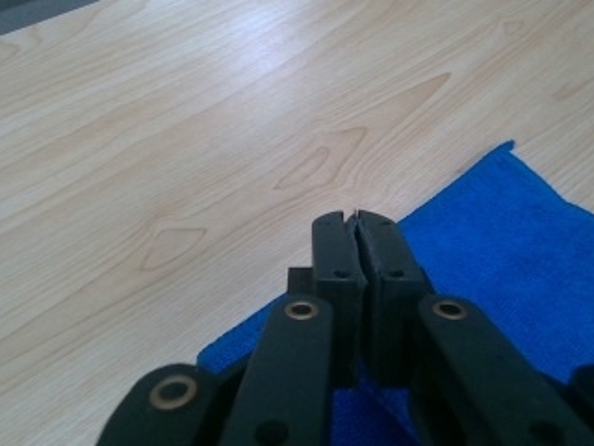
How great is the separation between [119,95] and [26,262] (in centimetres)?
10.1

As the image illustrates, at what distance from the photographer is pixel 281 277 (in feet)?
0.555

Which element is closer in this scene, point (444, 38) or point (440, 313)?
point (440, 313)

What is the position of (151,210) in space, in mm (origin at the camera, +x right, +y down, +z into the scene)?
(-66, -5, 184)

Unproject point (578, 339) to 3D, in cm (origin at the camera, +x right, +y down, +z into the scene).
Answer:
(11.3, 4.7, 15.7)

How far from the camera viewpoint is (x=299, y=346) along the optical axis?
0.208ft

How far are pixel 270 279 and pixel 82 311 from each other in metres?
0.074

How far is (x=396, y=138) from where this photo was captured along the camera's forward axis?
0.210m

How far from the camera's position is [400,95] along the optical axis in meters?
0.227

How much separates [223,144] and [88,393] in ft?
0.403

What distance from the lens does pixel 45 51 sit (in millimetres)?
237

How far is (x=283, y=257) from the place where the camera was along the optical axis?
174mm

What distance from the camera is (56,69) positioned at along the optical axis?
0.229 meters

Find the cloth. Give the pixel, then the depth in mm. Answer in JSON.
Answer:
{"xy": [555, 261], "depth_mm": 174}

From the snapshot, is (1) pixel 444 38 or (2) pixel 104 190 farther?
(1) pixel 444 38

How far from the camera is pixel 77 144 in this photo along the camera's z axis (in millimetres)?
203

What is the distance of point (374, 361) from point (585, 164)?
7.59 inches

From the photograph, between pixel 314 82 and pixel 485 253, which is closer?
pixel 485 253
